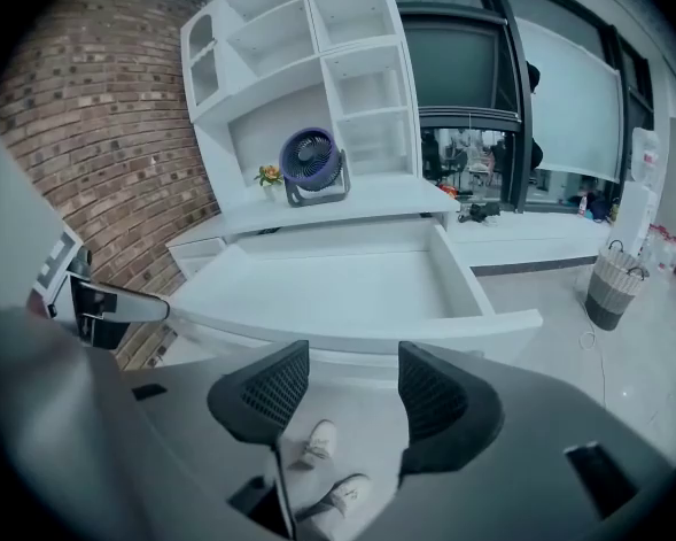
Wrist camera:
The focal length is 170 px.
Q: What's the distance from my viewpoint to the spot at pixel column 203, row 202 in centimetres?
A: 84.5 centimeters
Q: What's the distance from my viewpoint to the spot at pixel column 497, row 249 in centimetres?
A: 88.3 centimeters
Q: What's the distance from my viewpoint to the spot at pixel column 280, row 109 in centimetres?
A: 71.4 centimeters
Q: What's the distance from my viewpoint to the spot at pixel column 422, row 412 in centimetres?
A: 7.4 centimeters
